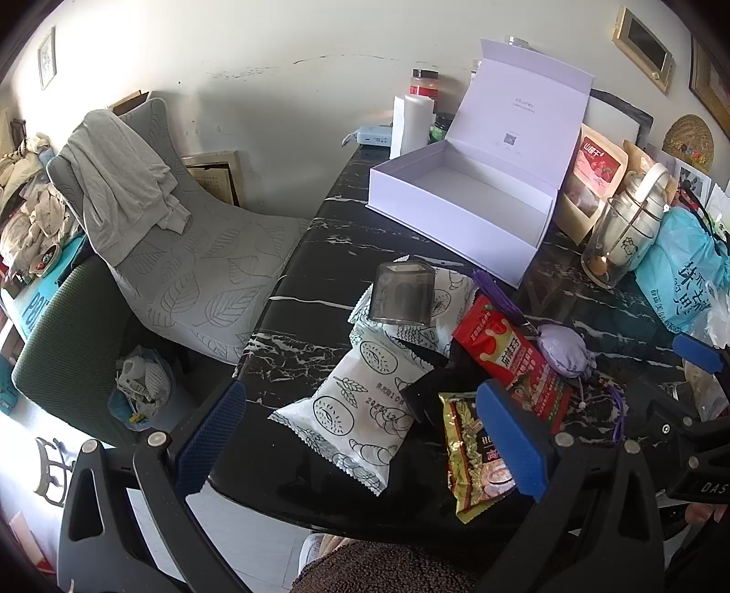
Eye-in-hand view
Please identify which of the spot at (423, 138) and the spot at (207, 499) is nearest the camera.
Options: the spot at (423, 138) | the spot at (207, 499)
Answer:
the spot at (423, 138)
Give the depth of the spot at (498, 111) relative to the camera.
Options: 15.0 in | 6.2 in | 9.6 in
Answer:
15.0 in
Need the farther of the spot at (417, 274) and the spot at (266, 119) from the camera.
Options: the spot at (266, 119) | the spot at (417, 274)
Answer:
the spot at (266, 119)
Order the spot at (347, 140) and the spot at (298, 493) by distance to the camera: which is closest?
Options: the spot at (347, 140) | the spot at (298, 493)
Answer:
the spot at (298, 493)
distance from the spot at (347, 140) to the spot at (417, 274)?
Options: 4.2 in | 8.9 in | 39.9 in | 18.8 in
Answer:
18.8 in
